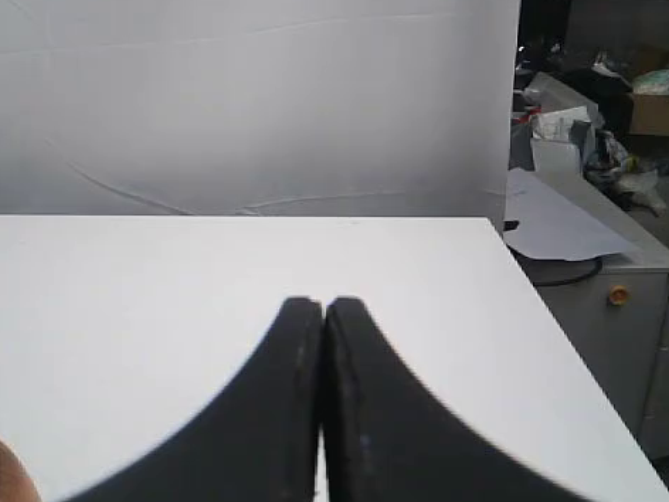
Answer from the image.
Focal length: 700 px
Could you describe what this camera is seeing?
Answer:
A mostly bare white surface stretches out in front of a pale, slightly creased backdrop, with the gripper's dark fingers poking up from the bottom. On the right there is a cluttered area with a grey cabinet, a white sheet and a jumble of bags and other items. Part of a brownish rounded object peeks in at the lower left corner.
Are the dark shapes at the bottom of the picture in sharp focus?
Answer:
No, they look blurry and out of focus.
Determine the distance from the grey cabinet at x=613, y=288 to the point at x=122, y=92. No need to be exact. Spell it out.
Answer:
Seven hundred twelve millimetres
How much distance separates the camera from the point at x=122, y=92? No need to be exact. Spell it out.
Answer:
Seven hundred sixty-three millimetres
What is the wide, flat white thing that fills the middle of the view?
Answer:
It looks like a plain white tabletop or work surface.
which is deeper the point at x=336, y=457 or the point at x=525, y=214
Answer:
The point at x=525, y=214
How do the grey cabinet at x=613, y=288 and the point at x=299, y=102 compare, which is closer to the camera?
Answer:
The point at x=299, y=102
